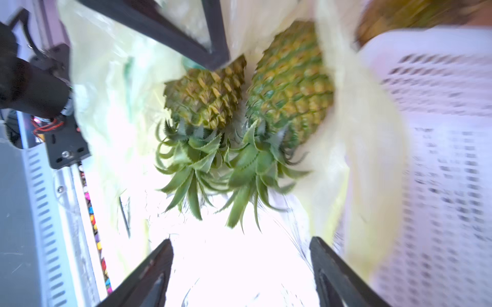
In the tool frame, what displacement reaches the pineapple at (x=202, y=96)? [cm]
4 centimetres to the left, 5 centimetres up, 12 centimetres forward.

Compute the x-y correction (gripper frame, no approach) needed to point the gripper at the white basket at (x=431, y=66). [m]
0.19 metres to the right, 0.08 metres up.

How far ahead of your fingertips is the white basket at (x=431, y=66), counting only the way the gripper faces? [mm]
129 millimetres.

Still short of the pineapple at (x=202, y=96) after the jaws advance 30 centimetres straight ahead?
No.

